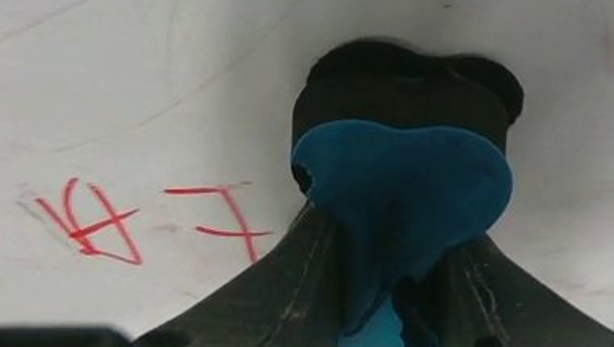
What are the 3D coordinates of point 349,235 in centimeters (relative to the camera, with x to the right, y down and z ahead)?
(0.8, 1.0, 11.9)

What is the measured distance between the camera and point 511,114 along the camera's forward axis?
0.406 ft

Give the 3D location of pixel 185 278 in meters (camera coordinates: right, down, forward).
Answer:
(-0.029, 0.025, 0.178)

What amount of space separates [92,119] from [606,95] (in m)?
0.097

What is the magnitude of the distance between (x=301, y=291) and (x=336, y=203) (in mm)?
23

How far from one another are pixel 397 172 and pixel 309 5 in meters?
0.031

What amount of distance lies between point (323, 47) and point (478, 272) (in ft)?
0.151

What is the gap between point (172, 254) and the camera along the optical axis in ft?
0.557

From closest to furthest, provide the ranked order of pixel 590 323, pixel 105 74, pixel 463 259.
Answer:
1. pixel 590 323
2. pixel 463 259
3. pixel 105 74

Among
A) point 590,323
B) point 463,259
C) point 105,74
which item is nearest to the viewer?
point 590,323

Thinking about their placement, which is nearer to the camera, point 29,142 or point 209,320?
point 209,320

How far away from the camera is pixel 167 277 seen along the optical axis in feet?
0.581

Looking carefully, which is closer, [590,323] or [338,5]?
[590,323]

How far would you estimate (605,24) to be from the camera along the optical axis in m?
0.109

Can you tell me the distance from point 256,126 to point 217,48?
2.0 centimetres

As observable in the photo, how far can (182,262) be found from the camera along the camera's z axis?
0.172 m

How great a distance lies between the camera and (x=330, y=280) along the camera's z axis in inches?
4.52

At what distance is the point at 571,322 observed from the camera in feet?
0.267

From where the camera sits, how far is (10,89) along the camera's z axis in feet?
0.434

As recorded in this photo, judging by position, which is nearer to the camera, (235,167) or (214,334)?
(214,334)

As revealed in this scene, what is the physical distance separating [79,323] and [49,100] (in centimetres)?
8.8

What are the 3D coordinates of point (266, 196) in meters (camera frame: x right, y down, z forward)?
(-0.008, 0.005, 0.153)

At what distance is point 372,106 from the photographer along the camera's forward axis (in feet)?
0.360
